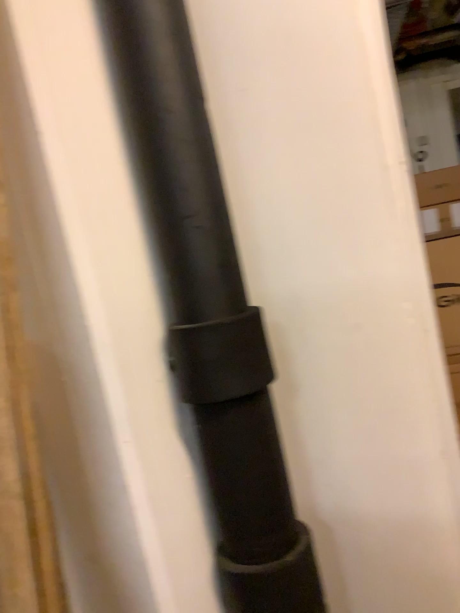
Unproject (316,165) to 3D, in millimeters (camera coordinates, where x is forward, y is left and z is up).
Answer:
(1064, -181, 279)

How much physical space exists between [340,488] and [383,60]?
0.96 m

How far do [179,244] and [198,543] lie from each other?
0.61m

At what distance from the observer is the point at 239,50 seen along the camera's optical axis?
1089 millimetres

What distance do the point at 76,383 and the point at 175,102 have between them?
533 mm

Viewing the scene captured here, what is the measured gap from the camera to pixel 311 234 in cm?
110

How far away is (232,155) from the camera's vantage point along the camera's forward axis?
1.15 m

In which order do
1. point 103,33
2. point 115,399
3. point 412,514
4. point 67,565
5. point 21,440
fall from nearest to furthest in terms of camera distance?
point 21,440 → point 115,399 → point 103,33 → point 67,565 → point 412,514

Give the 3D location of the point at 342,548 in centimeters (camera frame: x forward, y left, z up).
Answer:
(126, -28, -61)

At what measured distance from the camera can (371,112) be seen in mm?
1023

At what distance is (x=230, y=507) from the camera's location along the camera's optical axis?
0.99 m

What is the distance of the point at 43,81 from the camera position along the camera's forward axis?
0.86 m

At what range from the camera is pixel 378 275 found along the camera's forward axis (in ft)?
3.46

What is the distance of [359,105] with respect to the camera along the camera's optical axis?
1.01 meters

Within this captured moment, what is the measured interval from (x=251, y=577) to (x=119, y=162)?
0.84 meters

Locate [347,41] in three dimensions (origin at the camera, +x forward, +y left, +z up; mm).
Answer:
(992, -229, 502)

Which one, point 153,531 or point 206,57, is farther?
point 206,57

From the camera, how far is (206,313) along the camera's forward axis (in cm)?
94

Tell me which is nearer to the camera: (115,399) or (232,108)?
(115,399)

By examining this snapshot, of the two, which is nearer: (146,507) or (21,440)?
(21,440)

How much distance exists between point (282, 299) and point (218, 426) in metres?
0.35

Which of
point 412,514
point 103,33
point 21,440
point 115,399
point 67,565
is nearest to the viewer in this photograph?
point 21,440

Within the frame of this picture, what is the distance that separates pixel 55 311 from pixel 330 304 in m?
0.57
